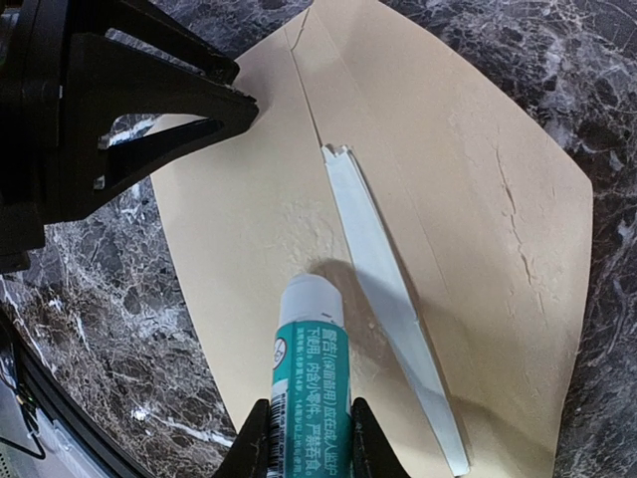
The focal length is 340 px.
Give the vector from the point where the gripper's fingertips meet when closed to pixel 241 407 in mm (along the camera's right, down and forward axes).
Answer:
(-31, 25, 48)

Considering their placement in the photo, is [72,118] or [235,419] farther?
[235,419]

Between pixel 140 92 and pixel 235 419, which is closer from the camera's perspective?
pixel 140 92

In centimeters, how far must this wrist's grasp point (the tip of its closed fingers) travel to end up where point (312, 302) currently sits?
3.4

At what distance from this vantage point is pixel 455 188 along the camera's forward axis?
4.04 inches

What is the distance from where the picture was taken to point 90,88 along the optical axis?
6.2 cm

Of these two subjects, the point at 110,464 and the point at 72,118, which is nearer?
the point at 72,118

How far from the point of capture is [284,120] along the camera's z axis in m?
0.128

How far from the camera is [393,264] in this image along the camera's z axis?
11.1 cm

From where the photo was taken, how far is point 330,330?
0.309 ft

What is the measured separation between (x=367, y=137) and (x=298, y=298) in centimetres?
5.9

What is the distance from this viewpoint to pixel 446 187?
10.4 cm

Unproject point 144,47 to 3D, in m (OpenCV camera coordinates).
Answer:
(-0.098, -0.114, 0.164)

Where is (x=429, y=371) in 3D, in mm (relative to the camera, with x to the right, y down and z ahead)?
(41, 46, 107)

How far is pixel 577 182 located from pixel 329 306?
9.1 cm

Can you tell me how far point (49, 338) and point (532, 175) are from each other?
35.4 cm

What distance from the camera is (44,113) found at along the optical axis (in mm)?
55

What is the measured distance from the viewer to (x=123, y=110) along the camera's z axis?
75 mm

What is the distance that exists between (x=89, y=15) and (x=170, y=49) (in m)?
0.035

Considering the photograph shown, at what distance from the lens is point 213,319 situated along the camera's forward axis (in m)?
0.146

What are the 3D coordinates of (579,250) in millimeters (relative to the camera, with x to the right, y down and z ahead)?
(87, 4, 86)

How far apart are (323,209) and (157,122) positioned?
0.350ft

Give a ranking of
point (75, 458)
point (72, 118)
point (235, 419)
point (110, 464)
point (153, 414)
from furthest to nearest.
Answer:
1. point (75, 458)
2. point (110, 464)
3. point (153, 414)
4. point (235, 419)
5. point (72, 118)

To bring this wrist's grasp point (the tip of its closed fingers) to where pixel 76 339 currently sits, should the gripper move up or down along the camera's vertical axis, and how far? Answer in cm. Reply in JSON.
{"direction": "down", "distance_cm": 2.4}

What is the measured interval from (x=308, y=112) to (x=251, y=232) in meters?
0.052

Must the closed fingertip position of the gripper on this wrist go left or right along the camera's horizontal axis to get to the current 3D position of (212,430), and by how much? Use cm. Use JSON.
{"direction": "left", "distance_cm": 5.0}

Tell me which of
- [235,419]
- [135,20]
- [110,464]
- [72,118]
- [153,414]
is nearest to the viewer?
[72,118]
